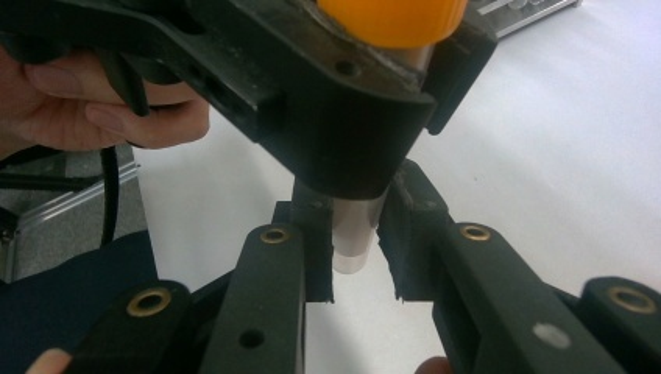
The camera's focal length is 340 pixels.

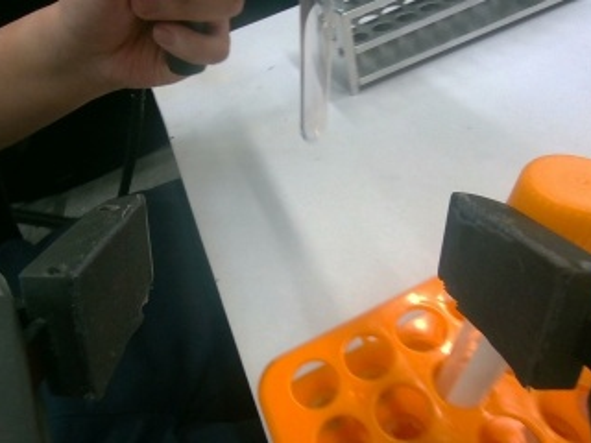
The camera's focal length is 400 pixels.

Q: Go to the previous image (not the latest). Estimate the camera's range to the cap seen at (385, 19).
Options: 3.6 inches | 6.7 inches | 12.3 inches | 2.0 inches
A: 2.0 inches
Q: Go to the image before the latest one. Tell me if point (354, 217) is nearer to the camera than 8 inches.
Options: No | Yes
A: Yes
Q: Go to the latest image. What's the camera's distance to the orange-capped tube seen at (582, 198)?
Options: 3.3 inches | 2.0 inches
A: 3.3 inches
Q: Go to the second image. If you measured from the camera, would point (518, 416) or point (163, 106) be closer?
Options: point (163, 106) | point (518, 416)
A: point (518, 416)
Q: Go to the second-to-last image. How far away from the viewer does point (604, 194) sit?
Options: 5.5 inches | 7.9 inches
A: 7.9 inches
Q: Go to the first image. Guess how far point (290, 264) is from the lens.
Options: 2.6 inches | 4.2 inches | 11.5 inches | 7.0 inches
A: 2.6 inches
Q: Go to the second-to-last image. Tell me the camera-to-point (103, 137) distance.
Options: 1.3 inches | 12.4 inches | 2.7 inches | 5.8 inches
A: 5.8 inches
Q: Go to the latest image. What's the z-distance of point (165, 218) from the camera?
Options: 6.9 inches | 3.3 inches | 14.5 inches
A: 14.5 inches
